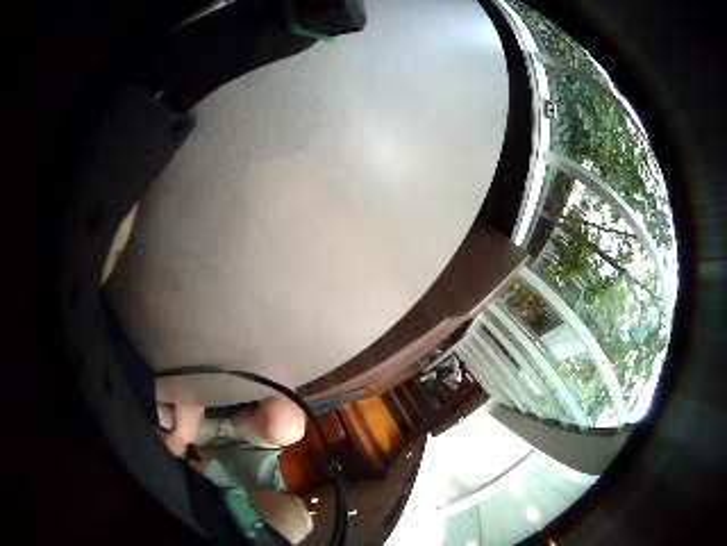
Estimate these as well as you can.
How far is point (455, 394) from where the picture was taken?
Approx. 502.6cm
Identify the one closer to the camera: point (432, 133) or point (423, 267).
Point (432, 133)
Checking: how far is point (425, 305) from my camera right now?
Approx. 79.7cm
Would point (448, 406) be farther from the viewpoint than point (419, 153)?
Yes
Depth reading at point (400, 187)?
Approx. 15.3cm
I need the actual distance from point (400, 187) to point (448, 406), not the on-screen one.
Approx. 782.2cm
